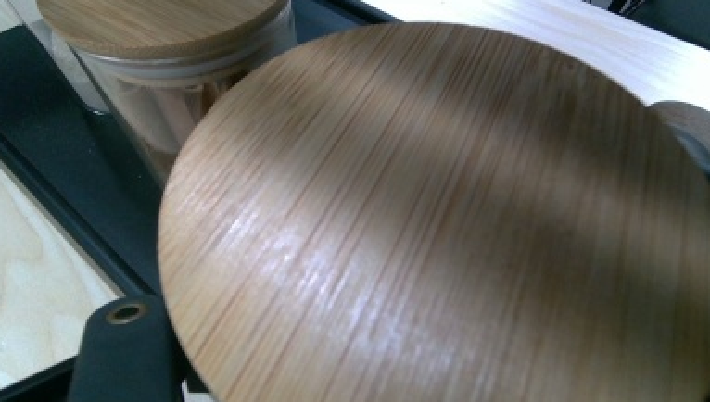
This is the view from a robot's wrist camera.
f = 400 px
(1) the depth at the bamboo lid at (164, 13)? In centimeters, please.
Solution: 10.4 cm from the camera.
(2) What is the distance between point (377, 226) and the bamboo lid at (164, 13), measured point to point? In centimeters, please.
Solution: About 8.4 cm, straight-line.
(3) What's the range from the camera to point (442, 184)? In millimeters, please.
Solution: It's about 66 mm away.
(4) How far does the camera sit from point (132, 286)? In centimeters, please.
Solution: It's roughly 14.7 cm from the lens.
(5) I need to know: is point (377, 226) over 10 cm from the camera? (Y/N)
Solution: N
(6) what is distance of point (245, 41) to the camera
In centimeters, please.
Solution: Roughly 10.6 cm from the viewpoint.
